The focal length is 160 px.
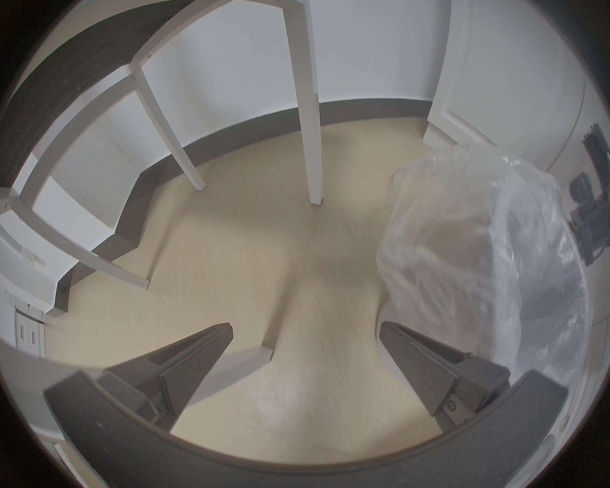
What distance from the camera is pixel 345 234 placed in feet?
1.087

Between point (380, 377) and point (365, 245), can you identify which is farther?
point (365, 245)

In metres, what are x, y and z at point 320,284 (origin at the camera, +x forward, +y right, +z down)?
(0.289, 0.029, 0.072)

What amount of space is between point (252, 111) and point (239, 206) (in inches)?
13.85

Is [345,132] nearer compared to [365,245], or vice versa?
[365,245]

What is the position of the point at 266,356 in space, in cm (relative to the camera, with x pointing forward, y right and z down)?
(21.8, -5.9, 17.2)

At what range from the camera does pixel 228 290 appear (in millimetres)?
300

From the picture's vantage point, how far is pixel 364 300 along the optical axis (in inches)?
10.56

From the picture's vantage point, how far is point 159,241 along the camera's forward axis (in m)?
0.380

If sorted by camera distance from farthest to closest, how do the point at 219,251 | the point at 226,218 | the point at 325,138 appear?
1. the point at 325,138
2. the point at 226,218
3. the point at 219,251

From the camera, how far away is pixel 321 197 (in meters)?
0.366

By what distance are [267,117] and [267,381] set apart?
718 millimetres

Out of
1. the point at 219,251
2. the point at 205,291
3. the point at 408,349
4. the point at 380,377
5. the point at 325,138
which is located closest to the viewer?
the point at 408,349

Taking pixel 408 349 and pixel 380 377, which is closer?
pixel 408 349

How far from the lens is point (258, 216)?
0.375 meters

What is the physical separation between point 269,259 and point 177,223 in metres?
0.322

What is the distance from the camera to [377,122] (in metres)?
0.556

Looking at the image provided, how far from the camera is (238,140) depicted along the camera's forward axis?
0.507 metres

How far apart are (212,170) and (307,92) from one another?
1.508ft

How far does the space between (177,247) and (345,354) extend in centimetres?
45.3

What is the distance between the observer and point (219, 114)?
0.411 metres

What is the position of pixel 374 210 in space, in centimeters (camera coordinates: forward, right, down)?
(35.5, 16.0, -7.8)

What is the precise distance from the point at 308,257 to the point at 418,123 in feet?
2.668
